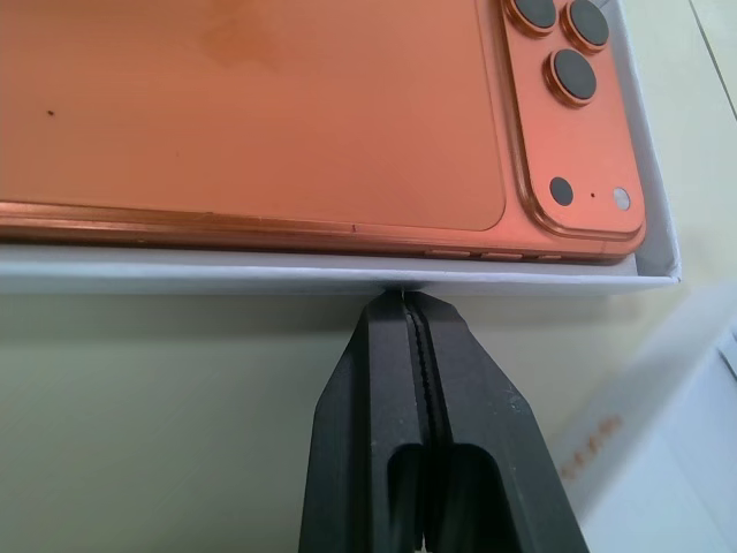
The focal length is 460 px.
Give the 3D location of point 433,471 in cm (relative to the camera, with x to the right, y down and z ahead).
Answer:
(0.9, 2.6, 6.0)

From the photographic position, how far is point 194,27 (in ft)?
0.272

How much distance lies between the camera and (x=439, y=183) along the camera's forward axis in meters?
0.094

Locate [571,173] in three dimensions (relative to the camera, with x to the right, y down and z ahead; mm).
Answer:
(50, -24, 107)

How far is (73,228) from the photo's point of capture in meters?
0.066

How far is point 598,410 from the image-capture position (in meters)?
0.113

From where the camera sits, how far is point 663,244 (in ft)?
0.412

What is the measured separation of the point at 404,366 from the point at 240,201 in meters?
0.038

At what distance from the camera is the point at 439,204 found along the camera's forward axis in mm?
92

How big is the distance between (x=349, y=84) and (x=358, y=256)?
36 mm

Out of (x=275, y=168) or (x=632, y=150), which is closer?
(x=275, y=168)

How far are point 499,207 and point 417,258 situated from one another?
23 millimetres

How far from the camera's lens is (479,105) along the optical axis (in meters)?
0.105

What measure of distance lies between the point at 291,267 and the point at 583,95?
8.6 centimetres

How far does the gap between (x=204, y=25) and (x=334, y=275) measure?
5.3 cm

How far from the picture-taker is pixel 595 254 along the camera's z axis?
10.8 cm

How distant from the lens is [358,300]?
9.7 centimetres

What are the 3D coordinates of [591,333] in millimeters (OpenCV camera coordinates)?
(62, 15, 122)

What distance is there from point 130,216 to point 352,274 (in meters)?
0.037

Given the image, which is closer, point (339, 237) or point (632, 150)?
point (339, 237)
